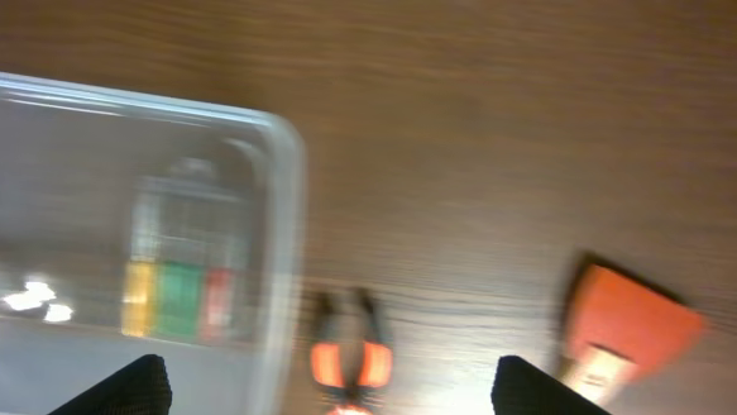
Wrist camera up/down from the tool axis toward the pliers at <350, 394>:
down
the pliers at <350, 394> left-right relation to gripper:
right
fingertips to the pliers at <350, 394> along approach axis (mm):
165
